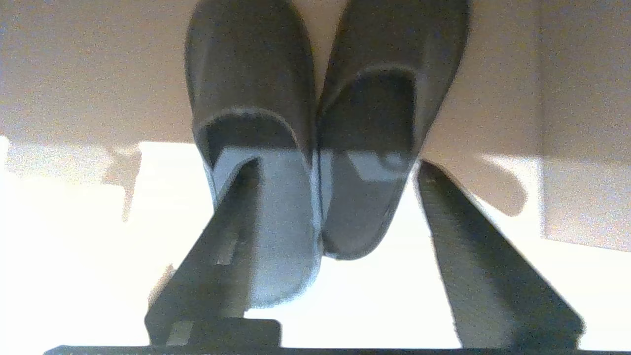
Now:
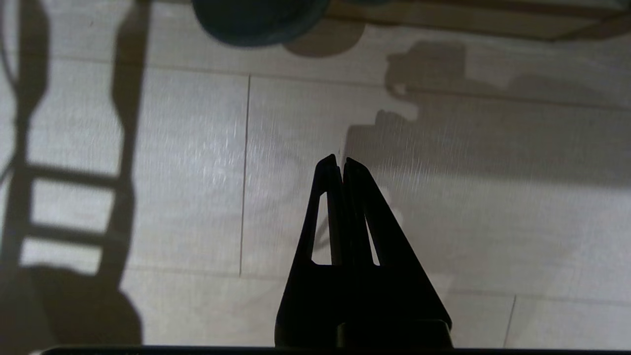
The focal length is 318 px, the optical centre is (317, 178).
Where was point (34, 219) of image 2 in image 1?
out of view
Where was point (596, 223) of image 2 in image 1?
out of view
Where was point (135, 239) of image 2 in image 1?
out of view
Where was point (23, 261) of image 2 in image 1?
out of view
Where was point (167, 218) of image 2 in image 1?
out of view
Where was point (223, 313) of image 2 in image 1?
out of view
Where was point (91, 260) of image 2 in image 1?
out of view
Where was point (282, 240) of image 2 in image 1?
out of view
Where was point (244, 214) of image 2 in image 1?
out of view
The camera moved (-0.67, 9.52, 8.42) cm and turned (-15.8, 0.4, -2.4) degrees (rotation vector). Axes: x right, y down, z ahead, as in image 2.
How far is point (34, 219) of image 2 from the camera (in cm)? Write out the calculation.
Match in image 1: out of view, so can't triangulate
Depth: about 30.6 cm
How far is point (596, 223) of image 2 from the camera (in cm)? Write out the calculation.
Match in image 1: out of view, so can't triangulate
Depth: about 31.0 cm
